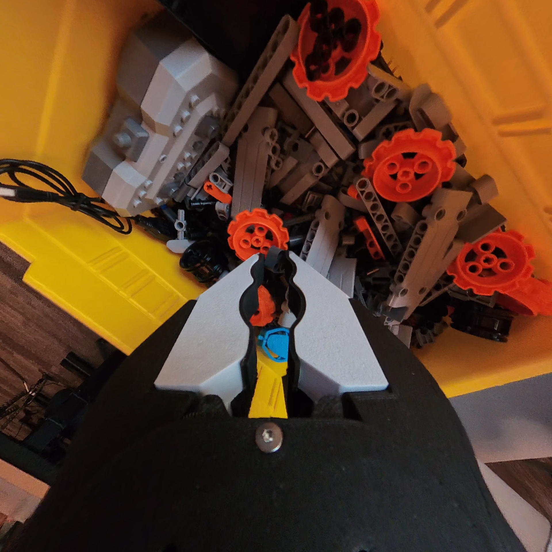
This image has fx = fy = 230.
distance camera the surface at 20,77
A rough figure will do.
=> The distance between the lens and the surface at 20,77 is 9 centimetres.
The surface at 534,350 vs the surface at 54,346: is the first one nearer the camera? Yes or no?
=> yes
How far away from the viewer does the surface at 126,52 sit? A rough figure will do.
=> The surface at 126,52 lies at roughly 9 centimetres from the camera.
